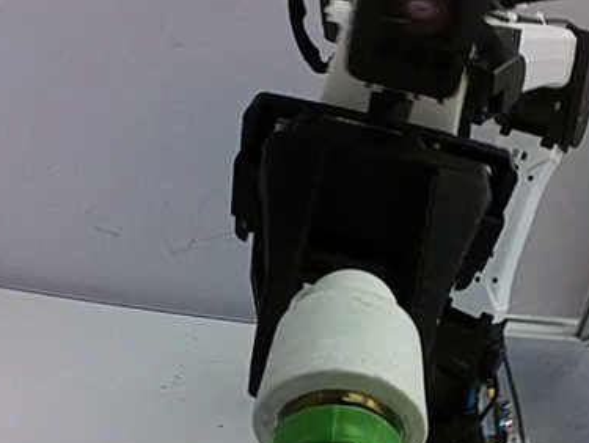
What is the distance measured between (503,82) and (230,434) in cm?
47.2

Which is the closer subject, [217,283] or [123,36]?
[123,36]

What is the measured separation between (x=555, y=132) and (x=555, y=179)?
211 mm

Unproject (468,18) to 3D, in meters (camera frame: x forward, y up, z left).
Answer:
(0.136, 0.057, -0.048)

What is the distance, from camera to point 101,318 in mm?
753

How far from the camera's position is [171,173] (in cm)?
71.8

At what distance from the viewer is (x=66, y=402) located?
58.9cm

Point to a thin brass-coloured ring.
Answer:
(340, 399)

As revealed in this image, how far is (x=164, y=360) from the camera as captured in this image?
677 millimetres

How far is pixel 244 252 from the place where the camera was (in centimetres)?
75.2

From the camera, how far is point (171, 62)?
0.656 metres

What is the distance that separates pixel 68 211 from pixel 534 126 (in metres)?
0.643

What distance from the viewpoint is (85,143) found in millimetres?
715

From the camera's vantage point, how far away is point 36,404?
579 mm

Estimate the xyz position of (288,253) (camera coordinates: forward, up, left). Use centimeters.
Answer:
(15.2, -0.9, 0.2)

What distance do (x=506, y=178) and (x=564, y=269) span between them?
2.032 ft

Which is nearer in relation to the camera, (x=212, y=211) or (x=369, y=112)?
(x=369, y=112)

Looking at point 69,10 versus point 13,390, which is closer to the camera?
point 13,390
